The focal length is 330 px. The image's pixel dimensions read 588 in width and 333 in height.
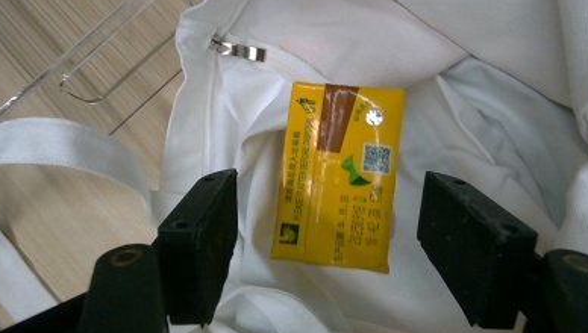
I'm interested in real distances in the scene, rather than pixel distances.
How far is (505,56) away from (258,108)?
140 mm

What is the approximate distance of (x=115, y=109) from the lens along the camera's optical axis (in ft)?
0.769

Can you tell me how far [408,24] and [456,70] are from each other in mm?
40

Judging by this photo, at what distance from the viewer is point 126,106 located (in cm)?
23.4

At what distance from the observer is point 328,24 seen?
0.199 metres

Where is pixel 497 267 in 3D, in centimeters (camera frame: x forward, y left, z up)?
(6.8, -4.3, -2.1)

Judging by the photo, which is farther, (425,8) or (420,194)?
(420,194)

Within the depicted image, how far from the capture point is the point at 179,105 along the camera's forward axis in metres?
0.197

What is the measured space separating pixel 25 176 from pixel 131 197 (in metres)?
0.082

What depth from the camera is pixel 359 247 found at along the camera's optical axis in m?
0.107

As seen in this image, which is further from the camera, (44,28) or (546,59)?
(44,28)

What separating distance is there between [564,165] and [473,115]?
5.4 cm

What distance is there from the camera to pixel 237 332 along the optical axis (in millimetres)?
183

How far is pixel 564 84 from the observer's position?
156mm

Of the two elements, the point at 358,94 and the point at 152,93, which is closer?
the point at 358,94

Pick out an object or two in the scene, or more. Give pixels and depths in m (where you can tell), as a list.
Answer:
- clear plastic tray [90,70]
- yellow drink carton [340,174]: 0.110 m
- white cloth bag [506,100]: 0.193 m

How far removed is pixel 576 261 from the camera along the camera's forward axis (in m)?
0.062

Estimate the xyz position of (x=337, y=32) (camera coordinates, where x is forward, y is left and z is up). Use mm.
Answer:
(194, -26, 79)
